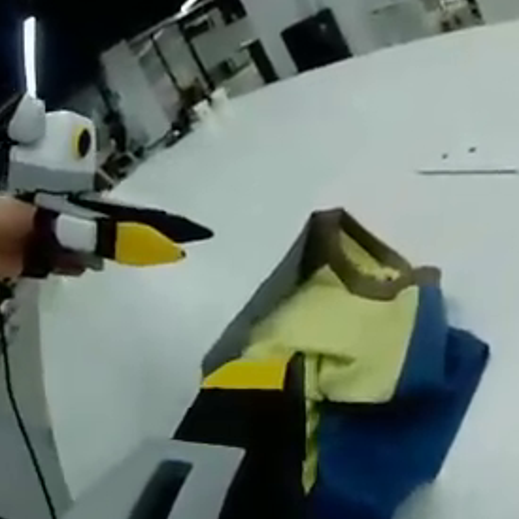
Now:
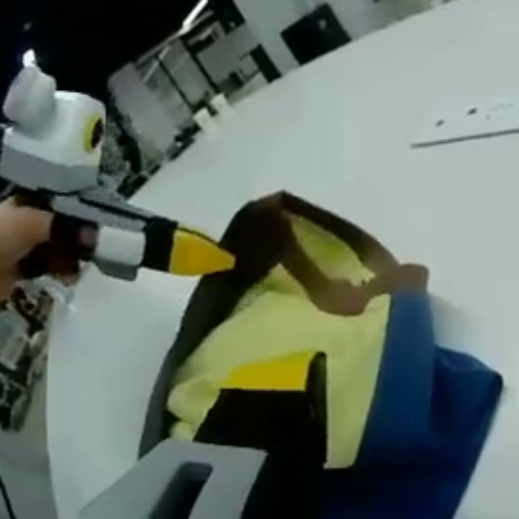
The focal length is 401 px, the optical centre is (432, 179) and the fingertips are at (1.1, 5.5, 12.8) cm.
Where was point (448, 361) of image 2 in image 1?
[455, 335]
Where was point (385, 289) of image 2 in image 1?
[413, 282]
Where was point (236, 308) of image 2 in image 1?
[294, 293]
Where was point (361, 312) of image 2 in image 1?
[394, 298]
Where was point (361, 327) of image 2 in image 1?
[395, 308]
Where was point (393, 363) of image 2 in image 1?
[420, 332]
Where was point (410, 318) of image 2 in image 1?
[431, 304]
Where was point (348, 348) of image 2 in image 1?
[382, 323]
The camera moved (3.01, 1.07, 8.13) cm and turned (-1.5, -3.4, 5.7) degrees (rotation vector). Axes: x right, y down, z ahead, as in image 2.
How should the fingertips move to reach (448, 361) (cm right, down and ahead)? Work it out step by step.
Match in image 1: (455, 335)
Lens distortion: significant, but it mostly cancels in the depth
Without the rotation = (455, 335) rotated by (1.5, 3.4, -5.7) degrees = (493, 320)
Parallax in x = 493 - 448 = 45 px
Pixels from centre = 493 - 432 = 61 px
Depth = (focal length * move right - pixels from centre * move ahead) / parallax = (401 * 3.01 - 61 * 8.13) / 45 = (1207.01 - 495.93) / 45 = 711.08 / 45 = 15.8 cm
Right of the camera: about 0.7 cm
Down from the camera: about 7.8 cm
From the fingertips = (right, down, depth) - fingertips = (0.7, 7.8, 15.8) - (1.1, 5.5, 12.8) = (-0.4, 2.3, 3.0) cm
Is that point where the fingertips would close? no
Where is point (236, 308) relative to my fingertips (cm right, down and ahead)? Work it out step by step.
Match in image 1: (294, 293)
Lens distortion: too large to triangulate
Depth: about 21.7 cm
Right of the camera: about -12.1 cm
Down from the camera: about 7.9 cm
From the fingertips = (right, down, depth) - fingertips = (-12.1, 7.9, 21.7) - (1.1, 5.5, 12.8) = (-13.2, 2.4, 8.9) cm
Is that point where the fingertips would close? no
